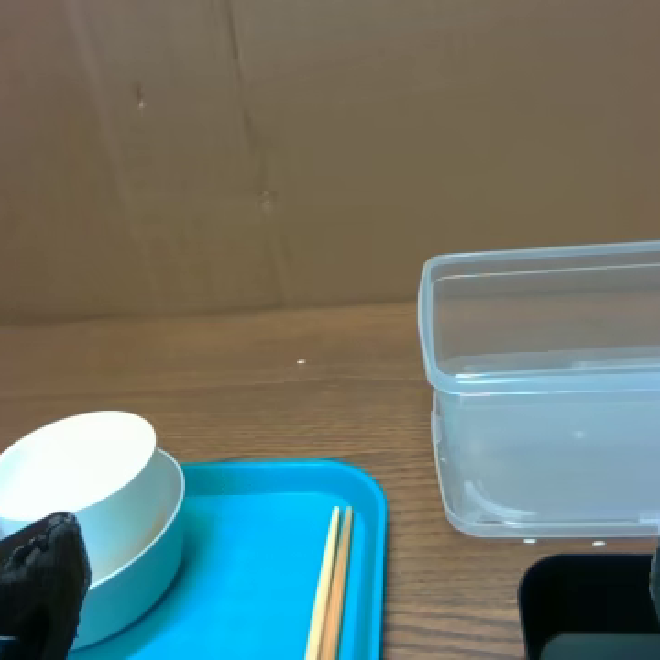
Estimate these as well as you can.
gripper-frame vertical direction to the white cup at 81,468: Down
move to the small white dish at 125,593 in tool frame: Left: 116mm; down: 162mm; forward: 132mm
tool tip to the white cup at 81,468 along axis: 160mm
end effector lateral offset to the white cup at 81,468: Left: 139mm
